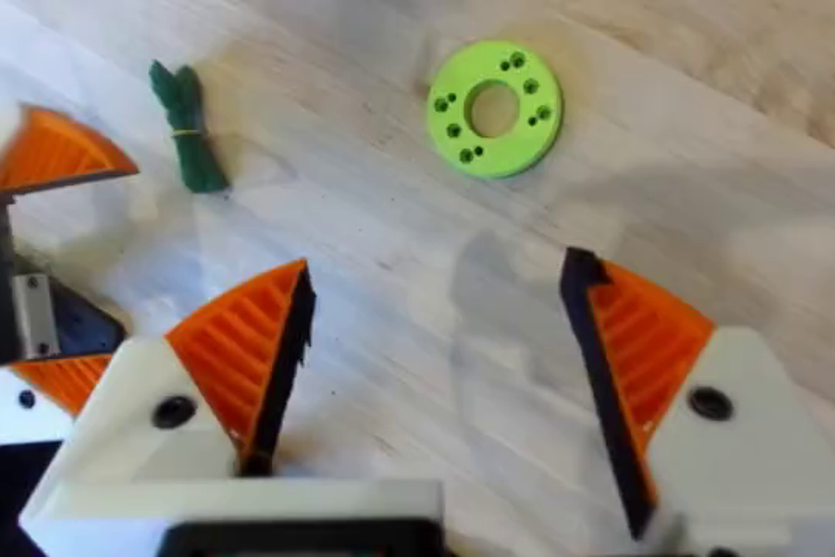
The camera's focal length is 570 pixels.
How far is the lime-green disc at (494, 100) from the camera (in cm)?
38.0
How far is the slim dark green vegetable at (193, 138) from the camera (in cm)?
43.0
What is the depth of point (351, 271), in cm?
44.1
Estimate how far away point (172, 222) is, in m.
0.475
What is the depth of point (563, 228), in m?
0.402
